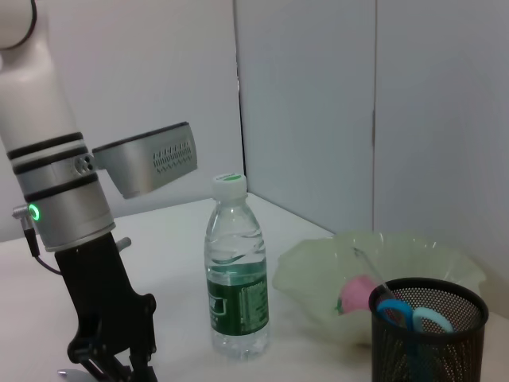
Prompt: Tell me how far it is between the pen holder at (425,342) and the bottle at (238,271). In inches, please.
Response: 7.0in or so.

